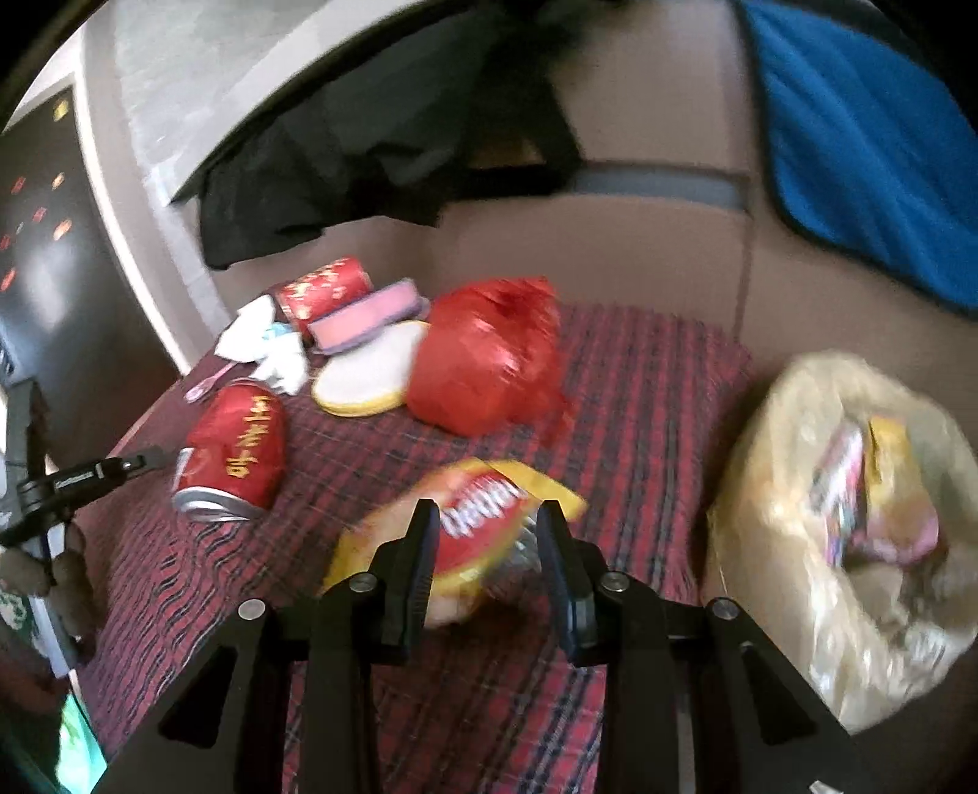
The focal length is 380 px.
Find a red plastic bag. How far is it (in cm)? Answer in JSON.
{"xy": [487, 365], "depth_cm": 18.4}
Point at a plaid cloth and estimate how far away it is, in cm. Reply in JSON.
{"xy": [487, 710], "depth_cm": 11.0}
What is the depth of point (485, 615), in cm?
14.0
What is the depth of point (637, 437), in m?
0.191
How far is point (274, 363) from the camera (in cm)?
28.6
